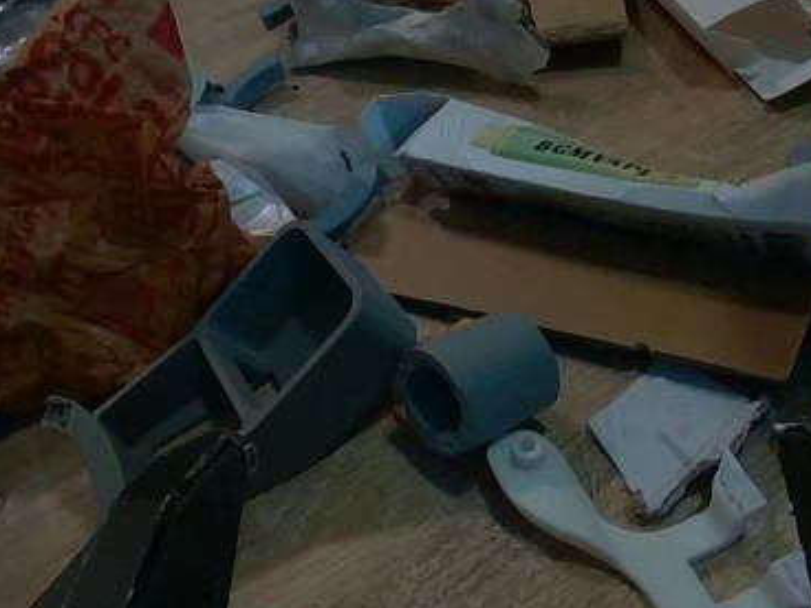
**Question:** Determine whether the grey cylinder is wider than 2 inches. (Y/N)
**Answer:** N

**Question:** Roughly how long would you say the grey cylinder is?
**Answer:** about 1.6 inches

